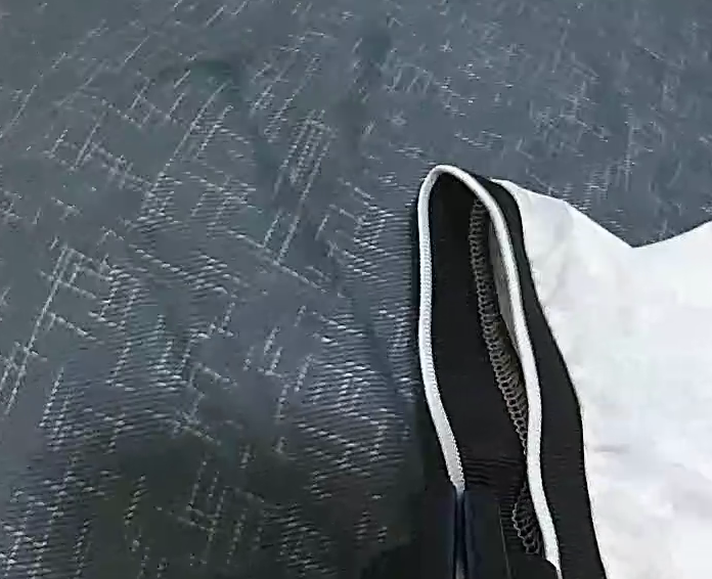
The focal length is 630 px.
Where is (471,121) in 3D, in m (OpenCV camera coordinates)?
(0.037, -0.056, 0.200)

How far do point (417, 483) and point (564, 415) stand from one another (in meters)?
0.042

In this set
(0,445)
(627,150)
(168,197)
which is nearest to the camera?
(0,445)

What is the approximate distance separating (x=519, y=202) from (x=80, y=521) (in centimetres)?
14.4

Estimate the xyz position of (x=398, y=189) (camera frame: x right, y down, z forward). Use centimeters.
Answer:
(1.2, -2.9, 18.1)

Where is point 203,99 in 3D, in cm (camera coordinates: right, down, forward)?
(-4.6, -5.5, 17.6)

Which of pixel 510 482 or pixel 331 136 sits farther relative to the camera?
pixel 331 136

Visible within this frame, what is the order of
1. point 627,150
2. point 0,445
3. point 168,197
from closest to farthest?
1. point 0,445
2. point 168,197
3. point 627,150

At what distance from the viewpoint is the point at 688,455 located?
0.162 metres

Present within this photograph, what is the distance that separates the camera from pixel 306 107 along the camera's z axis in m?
0.185

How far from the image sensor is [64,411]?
0.428ft

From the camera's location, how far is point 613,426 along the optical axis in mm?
158

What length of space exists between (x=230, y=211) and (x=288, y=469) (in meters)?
0.068

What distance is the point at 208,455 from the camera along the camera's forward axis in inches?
5.34

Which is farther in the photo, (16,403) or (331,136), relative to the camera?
(331,136)

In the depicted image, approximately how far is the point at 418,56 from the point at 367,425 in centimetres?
12.9

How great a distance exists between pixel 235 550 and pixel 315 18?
167mm

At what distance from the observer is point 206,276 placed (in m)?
0.154

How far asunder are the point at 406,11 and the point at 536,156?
0.073 meters

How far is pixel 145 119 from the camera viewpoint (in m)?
0.168

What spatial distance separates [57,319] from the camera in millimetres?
139

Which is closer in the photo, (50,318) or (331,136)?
(50,318)

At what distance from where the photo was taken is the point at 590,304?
173 mm
